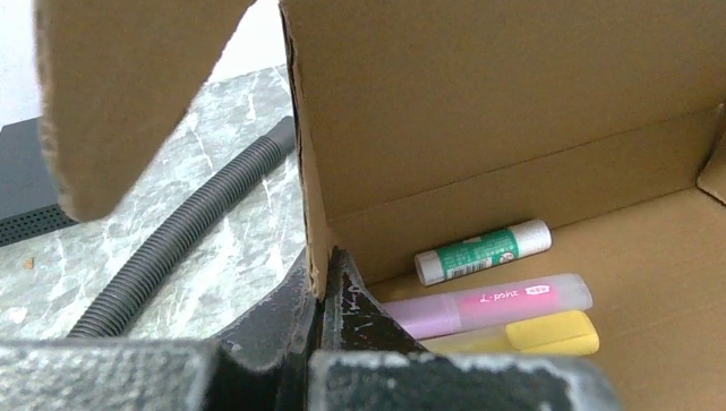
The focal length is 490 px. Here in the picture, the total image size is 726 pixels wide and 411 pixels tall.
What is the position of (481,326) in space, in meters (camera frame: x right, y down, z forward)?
(0.062, 0.063, 0.259)

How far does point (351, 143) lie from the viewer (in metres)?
0.168

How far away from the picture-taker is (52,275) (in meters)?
0.348

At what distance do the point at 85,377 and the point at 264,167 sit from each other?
368 mm

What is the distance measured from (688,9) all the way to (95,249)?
14.99 inches

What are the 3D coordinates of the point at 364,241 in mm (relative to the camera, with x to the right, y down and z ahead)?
(0, 19, 257)

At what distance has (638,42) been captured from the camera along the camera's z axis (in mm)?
170

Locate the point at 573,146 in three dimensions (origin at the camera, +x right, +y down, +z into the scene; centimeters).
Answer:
(11.1, -3.1, 25.9)

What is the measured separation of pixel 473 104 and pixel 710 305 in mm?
196

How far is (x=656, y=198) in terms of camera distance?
1.063 ft

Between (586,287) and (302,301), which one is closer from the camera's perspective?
(302,301)

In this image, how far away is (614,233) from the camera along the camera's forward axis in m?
0.308

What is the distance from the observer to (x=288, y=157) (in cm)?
41.3

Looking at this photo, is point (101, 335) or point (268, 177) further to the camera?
point (268, 177)

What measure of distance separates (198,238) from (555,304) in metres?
0.240

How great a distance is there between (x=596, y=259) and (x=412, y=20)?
0.762 ft

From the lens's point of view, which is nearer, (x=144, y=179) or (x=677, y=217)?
(x=677, y=217)

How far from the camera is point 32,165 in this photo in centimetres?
41.2

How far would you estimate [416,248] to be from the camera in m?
0.283

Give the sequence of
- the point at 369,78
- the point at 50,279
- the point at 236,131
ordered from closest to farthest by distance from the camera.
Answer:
the point at 369,78 < the point at 50,279 < the point at 236,131

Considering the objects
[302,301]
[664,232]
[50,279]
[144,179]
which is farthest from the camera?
[144,179]

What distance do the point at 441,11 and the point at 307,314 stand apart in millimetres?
78

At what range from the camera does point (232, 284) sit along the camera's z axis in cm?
32.0
